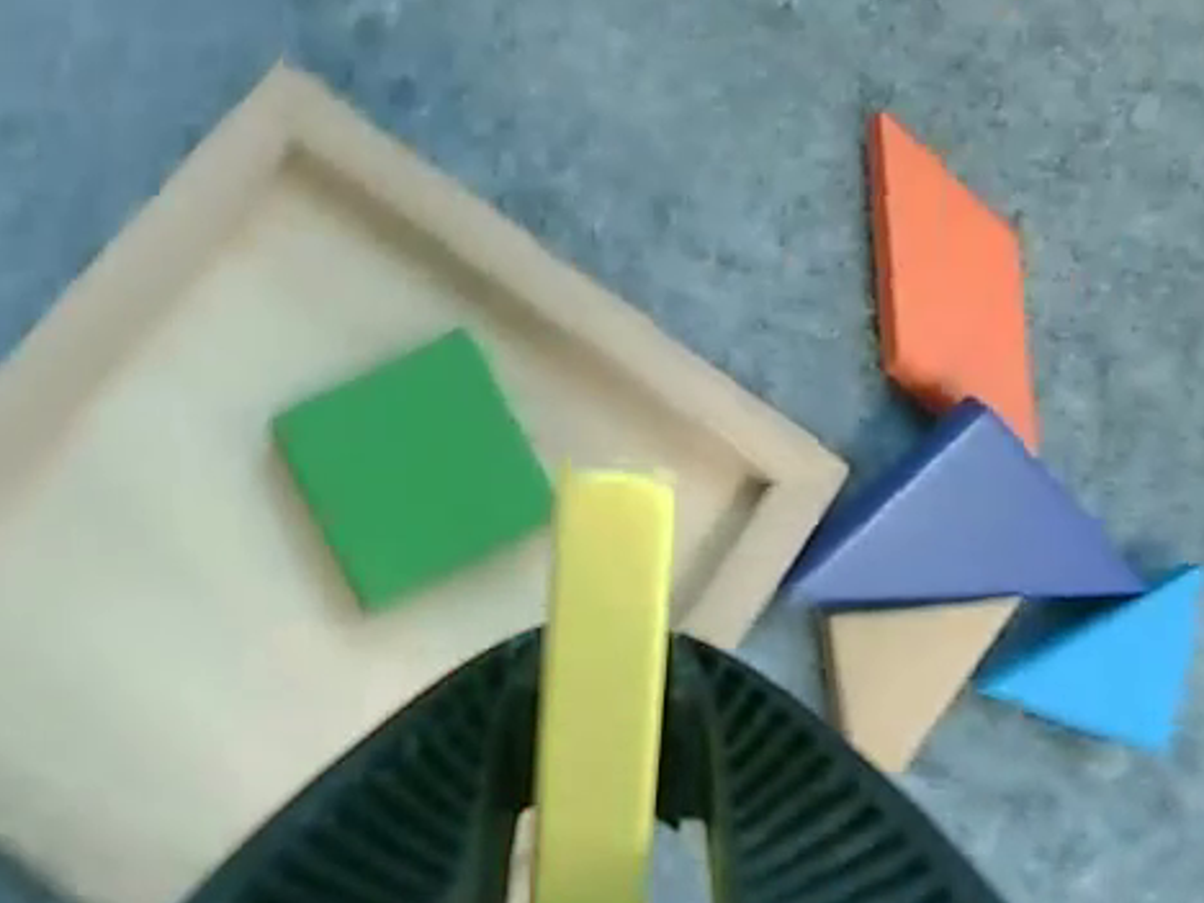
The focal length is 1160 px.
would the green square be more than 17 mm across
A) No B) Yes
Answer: B
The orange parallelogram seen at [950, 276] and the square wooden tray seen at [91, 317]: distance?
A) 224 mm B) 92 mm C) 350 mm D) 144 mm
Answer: D
